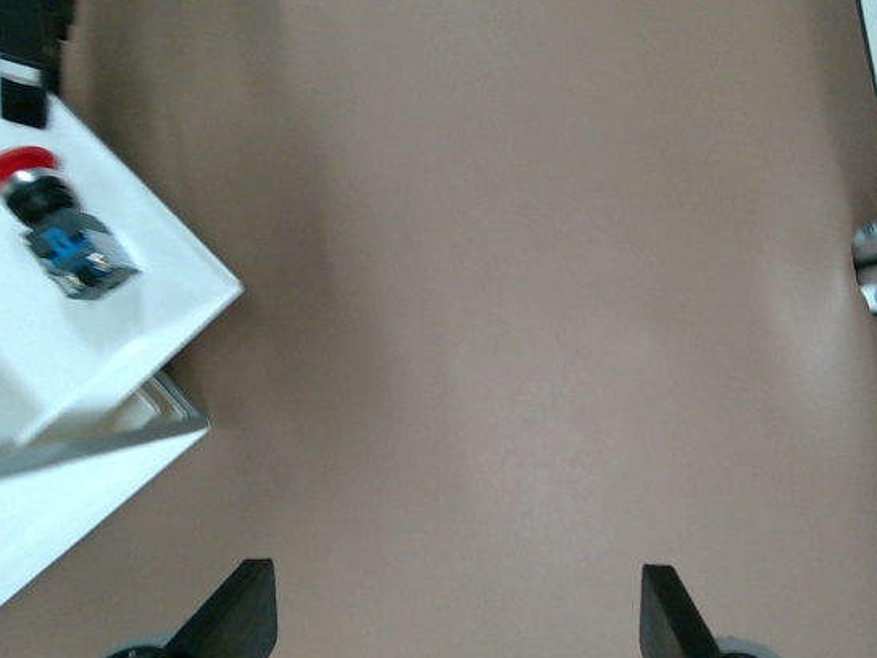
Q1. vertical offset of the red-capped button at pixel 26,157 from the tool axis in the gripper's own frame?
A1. Up: 5.7 inches

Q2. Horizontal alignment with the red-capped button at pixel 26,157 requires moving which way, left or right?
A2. Left

